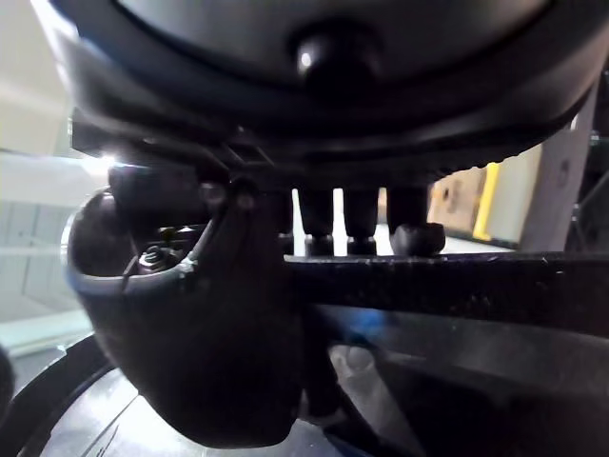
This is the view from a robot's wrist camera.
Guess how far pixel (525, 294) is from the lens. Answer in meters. About 0.072 meters.
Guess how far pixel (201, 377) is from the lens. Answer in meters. About 0.080 meters.
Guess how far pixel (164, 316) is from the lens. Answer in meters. About 0.067 meters.
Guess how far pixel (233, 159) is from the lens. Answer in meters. About 0.068 meters.
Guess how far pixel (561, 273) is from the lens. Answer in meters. About 0.070 meters.
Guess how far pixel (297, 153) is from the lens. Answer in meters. About 0.064 meters.
